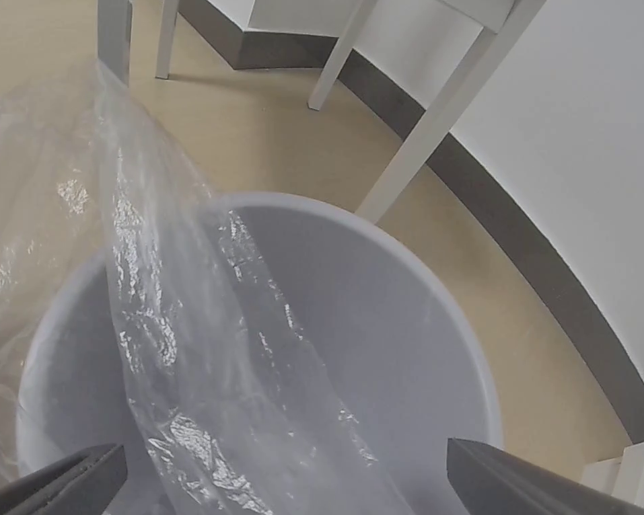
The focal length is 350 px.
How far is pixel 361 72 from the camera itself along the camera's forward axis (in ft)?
2.707

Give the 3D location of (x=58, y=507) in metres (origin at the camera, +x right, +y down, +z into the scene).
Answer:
(-0.053, 0.051, 0.048)

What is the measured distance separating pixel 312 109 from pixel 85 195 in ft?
1.683

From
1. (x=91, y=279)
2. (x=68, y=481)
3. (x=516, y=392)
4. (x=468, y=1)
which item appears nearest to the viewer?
(x=68, y=481)

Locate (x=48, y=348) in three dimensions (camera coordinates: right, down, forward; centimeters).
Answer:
(-10.4, 3.4, 10.6)

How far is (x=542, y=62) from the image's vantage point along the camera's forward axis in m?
0.546

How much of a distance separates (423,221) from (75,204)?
590 mm

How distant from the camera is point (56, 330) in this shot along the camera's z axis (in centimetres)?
11.0

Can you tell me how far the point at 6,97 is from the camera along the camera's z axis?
43.4 cm

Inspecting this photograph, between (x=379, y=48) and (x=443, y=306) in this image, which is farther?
(x=379, y=48)

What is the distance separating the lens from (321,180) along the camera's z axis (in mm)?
612

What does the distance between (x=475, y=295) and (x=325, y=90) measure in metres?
0.508

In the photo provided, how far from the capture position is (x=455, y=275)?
2.025 feet

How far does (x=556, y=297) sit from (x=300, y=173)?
588 mm

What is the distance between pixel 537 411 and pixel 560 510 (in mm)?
612

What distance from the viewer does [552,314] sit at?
686 millimetres

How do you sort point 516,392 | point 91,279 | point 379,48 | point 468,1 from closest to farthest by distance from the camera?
point 91,279
point 468,1
point 516,392
point 379,48

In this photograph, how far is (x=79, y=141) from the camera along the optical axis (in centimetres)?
44.6

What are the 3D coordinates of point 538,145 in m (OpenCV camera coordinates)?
(0.423, -0.218, 0.611)

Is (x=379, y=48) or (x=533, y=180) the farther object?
(x=379, y=48)

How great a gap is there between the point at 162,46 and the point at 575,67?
0.750 metres

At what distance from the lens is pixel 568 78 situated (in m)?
0.524

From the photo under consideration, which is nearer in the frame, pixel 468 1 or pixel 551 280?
pixel 468 1
